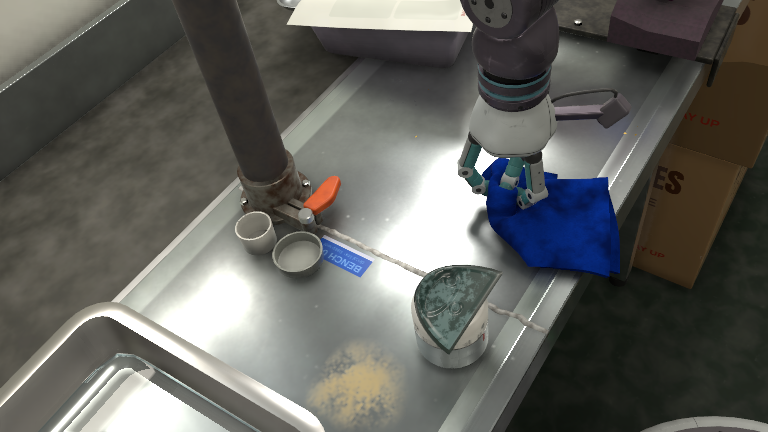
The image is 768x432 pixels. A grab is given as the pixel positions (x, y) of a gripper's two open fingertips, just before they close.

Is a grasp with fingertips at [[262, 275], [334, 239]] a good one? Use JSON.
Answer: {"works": true}

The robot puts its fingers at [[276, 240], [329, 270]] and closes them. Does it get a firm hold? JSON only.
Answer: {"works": false, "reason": "blocked"}

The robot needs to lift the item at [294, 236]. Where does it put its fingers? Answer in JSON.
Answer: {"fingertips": [[265, 270], [333, 245]]}

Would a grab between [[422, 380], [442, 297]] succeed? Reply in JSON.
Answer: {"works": false, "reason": "finger_hits_object"}

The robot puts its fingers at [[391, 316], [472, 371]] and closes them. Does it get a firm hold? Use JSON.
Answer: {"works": true}

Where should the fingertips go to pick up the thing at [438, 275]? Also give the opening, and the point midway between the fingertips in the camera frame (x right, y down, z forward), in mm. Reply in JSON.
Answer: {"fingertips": [[411, 294], [490, 346]], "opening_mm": 81, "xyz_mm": [54, 85, 559]}

